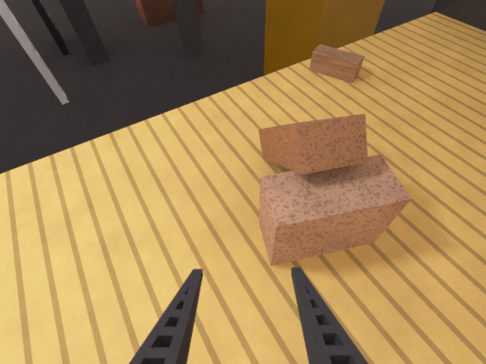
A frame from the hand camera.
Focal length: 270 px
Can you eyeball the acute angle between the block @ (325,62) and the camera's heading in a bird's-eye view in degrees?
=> 54
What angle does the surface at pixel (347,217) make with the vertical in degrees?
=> 0
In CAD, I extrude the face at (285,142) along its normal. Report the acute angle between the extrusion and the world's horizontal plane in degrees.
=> 0
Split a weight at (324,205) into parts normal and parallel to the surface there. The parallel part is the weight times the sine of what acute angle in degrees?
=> 0
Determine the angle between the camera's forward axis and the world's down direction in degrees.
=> 38
